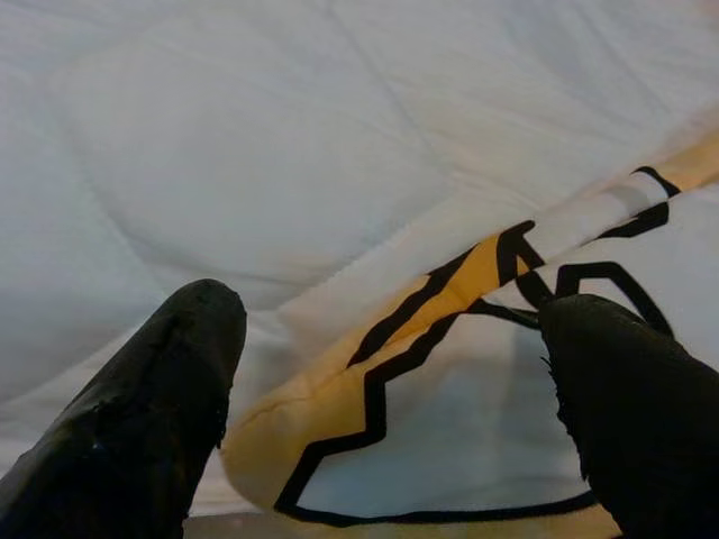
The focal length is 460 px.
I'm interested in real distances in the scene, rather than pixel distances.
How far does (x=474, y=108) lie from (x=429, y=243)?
0.06 m

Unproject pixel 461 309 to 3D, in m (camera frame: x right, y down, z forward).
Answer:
(0.032, 0.014, 0.139)

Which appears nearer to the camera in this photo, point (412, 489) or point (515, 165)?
point (412, 489)

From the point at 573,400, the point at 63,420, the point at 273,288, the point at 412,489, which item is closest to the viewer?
the point at 63,420

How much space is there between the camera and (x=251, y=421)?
128mm

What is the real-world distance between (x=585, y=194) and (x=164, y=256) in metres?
0.15

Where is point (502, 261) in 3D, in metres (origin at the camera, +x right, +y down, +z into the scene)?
(0.046, -0.001, 0.144)

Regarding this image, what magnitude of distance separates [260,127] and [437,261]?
0.256ft

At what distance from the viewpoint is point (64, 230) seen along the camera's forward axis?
0.473 ft

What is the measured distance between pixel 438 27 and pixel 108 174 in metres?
0.14

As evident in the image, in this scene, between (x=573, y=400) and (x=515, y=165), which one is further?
(x=515, y=165)

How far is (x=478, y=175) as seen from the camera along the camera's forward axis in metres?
0.17

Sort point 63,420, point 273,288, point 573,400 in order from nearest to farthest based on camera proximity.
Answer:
point 63,420 → point 573,400 → point 273,288

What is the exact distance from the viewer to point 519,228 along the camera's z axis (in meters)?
0.15

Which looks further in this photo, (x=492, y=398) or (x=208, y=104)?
(x=208, y=104)

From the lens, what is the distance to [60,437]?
57mm

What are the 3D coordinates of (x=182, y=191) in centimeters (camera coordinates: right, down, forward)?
(-5.9, -2.4, 15.1)

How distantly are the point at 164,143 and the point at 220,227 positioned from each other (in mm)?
35

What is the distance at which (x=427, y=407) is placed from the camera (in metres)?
0.12

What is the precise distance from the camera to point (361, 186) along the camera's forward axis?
0.16 metres

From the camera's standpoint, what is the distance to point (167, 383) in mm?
68

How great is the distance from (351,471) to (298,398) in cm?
2.5

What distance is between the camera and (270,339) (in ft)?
0.48
